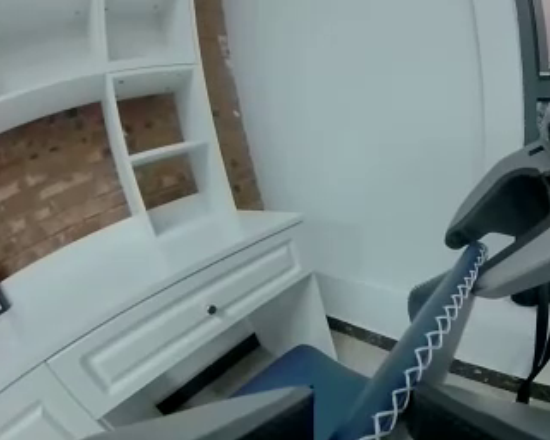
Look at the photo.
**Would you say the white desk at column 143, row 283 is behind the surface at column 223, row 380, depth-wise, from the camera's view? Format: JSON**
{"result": false}

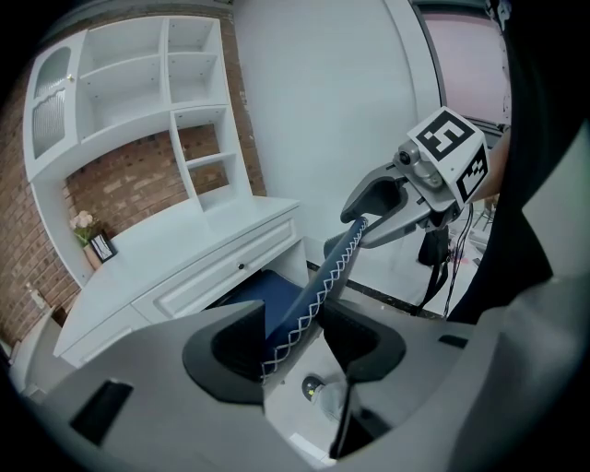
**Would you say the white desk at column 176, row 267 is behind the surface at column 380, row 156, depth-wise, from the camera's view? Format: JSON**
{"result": false}

